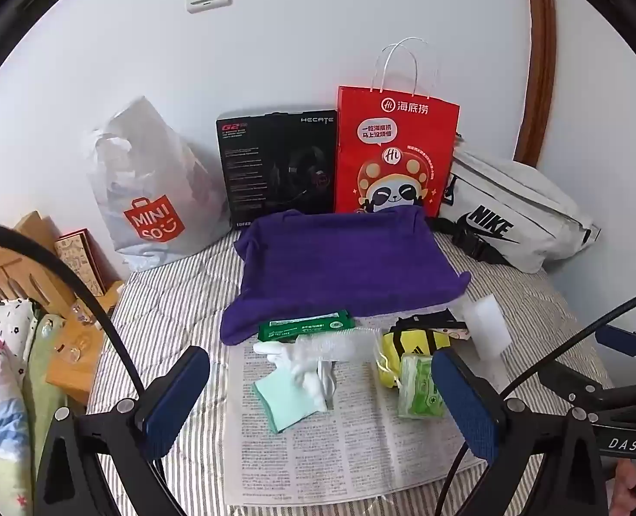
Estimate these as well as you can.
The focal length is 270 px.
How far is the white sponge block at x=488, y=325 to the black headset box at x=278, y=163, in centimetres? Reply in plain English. Around 42.8 centimetres, point to point.
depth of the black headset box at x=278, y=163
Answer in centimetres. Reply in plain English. It's about 45.5 centimetres away.
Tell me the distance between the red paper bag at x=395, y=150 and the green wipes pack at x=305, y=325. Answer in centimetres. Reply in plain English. Close to 34.8 centimetres.
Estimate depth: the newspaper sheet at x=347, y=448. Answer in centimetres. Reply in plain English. The depth is 23.3 centimetres.
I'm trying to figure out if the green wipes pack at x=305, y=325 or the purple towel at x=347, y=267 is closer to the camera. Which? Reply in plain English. The green wipes pack is closer.
